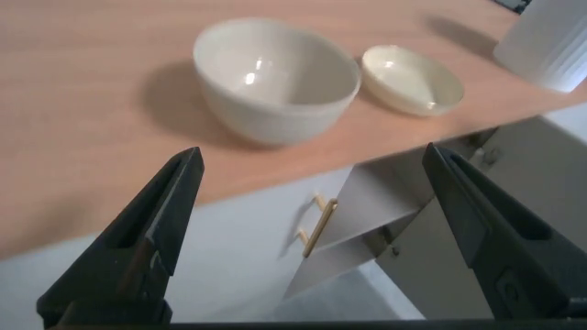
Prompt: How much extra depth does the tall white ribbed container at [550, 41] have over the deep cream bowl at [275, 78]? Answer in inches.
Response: It's 5.8 inches farther away.

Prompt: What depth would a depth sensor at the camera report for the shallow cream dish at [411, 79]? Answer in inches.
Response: The camera is 16.6 inches from the shallow cream dish at [411, 79].

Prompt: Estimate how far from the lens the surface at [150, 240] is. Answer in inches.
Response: Looks like 3.1 inches.

